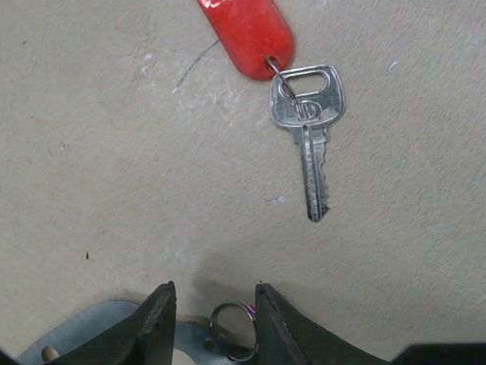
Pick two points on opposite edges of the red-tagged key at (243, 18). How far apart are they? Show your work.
Actual span ~ 2.3 cm
Opposite edges: (217, 34), (273, 1)
Apparent span = sqrt((273 - 217)**2 + (34 - 1)**2) = 65 px
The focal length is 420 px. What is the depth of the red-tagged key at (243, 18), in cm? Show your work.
Distance = focal length * actual span / apparent span = 420 * 2.3 / 65 = 14.9 cm
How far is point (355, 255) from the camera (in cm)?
15.0
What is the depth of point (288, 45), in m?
0.149
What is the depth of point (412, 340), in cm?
14.7
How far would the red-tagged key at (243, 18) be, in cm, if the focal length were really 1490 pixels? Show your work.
Distance = focal length * actual span / apparent span = 1490 * 2.3 / 65 = 52.7 cm
